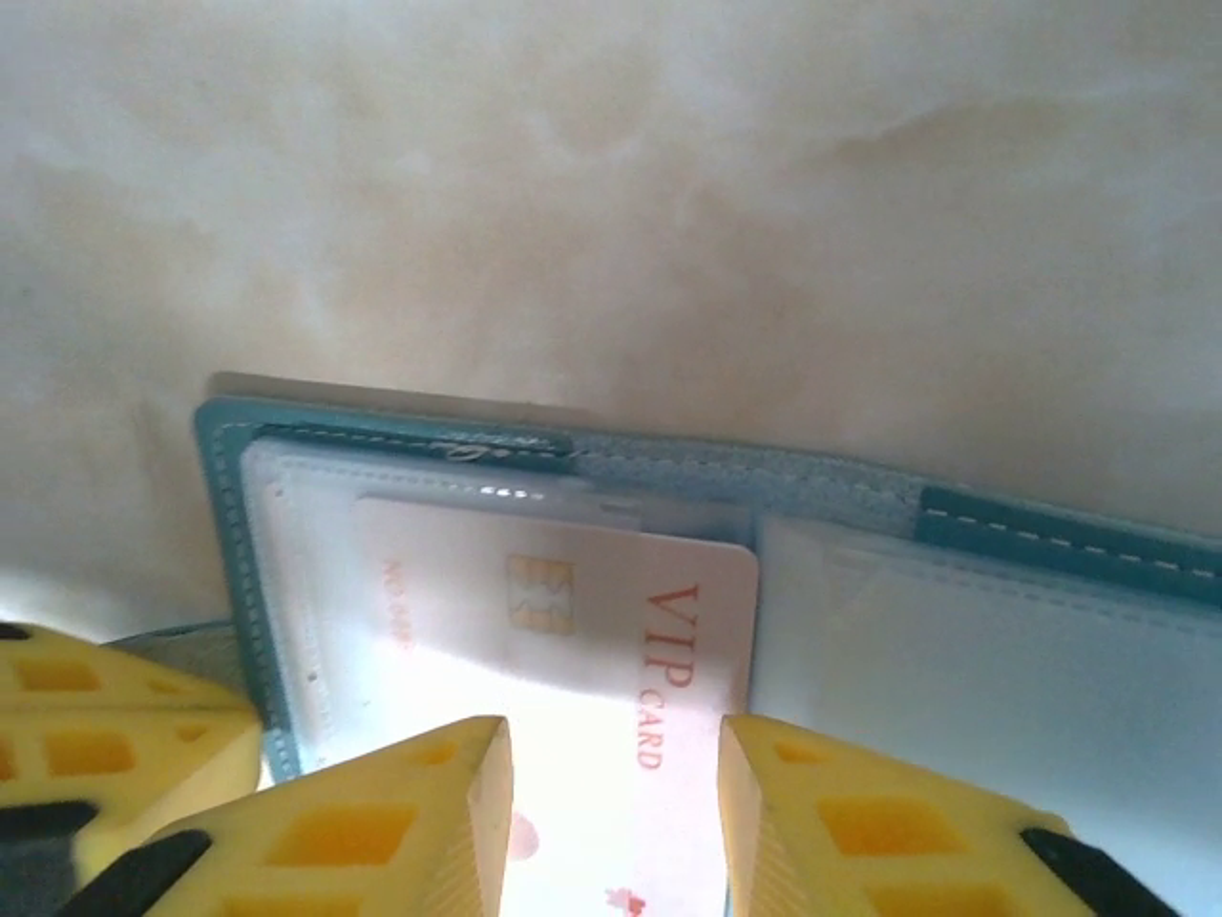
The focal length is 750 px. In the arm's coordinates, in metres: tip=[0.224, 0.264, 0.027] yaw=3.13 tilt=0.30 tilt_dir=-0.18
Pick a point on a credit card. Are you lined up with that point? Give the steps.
Credit card: pixel (573, 574)
Spot straight below the gripper: (636, 699)
Gap right in the image ≈ -0.008 m
Gap up in the image ≈ 0.018 m
Image right, in the arm's axes = (cos(yaw), sin(yaw)) = (cos(3.13), sin(3.13)) = (-1.000, 0.012)
Image up, in the arm's axes = (-sin(yaw), cos(yaw)) = (-0.012, -1.000)
Move = gap right * image right + gap up * image up = -0.008 * (-1.000, 0.012) + 0.018 * (-0.012, -1.000) = (0.008, -0.018) m
New position = tip + move = (0.224, 0.264) + (0.008, -0.018) = (0.232, 0.246) m
Length of the move = sqrt(0.008^2 + (-0.018)^2) = 0.01970 m
Lined up (within 0.02 m)? 0.01970 < 0.02, so yes
